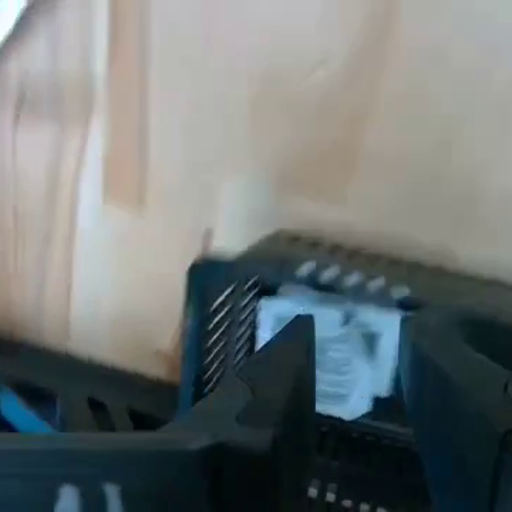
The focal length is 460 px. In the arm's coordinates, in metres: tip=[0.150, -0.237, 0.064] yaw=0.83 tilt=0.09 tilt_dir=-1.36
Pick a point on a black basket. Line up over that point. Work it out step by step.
Black basket: pixel (229, 307)
Going straight down, the gripper lands at: (360, 298)
Offset right in the image ≈ -0.038 m
Offset up in the image ≈ -0.006 m
Image right, in the arm's axes = (cos(yaw), sin(yaw)) = (cos(0.83), sin(0.83)) = (0.675, 0.738)
Image up, in the arm's axes = (-sin(yaw), cos(yaw)) = (-0.738, 0.675)
Move = offset right × image right + offset up × image up = -0.038 × (0.675, 0.738) + (-0.006) × (-0.738, 0.675) = (-0.021, -0.032) m
New position = tip + move = (0.150, -0.237) + (-0.021, -0.032) = (0.129, -0.269) m
Distance to move = √((-0.021)² + (-0.032)²) = 0.038 m
Lined up to begin with (within 0.02 m)? 0.038 ≥ 0.02, so no
